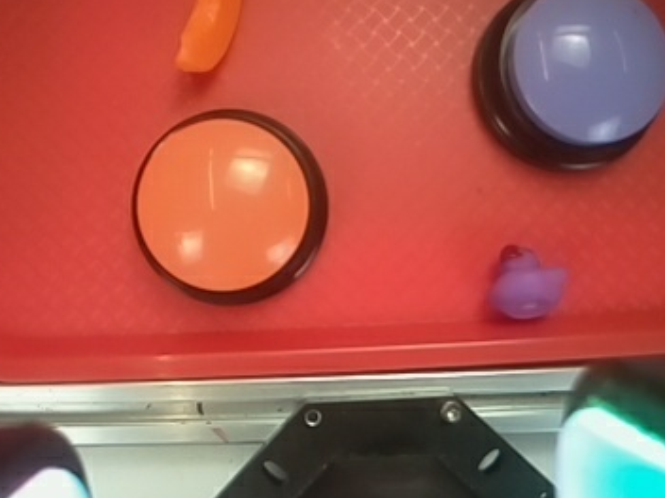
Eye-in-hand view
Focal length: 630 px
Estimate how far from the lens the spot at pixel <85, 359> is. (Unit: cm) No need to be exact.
28 cm.
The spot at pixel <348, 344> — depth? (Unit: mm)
285 mm.
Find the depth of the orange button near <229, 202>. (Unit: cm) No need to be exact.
26 cm.
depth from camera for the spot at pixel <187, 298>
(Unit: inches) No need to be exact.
11 in.
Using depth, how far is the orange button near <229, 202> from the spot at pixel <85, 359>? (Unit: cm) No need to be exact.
10 cm.
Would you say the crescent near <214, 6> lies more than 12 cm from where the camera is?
Yes.
